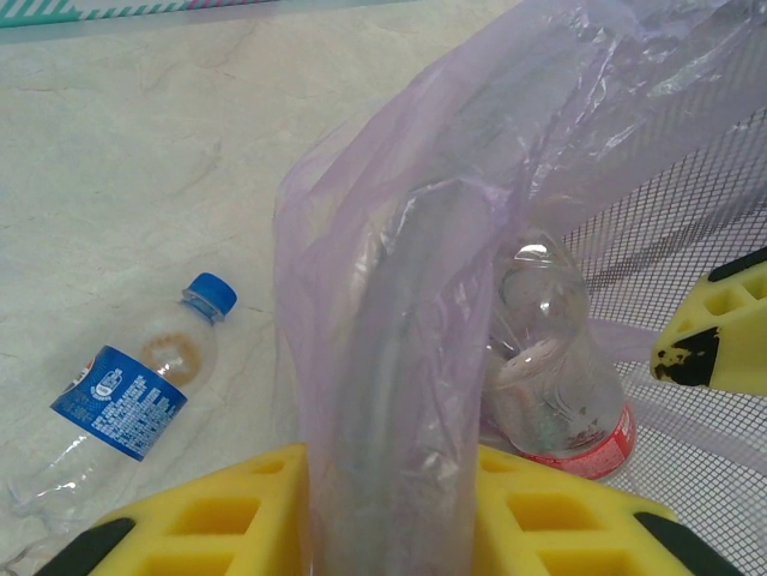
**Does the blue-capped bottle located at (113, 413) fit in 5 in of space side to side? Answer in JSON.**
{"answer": true}

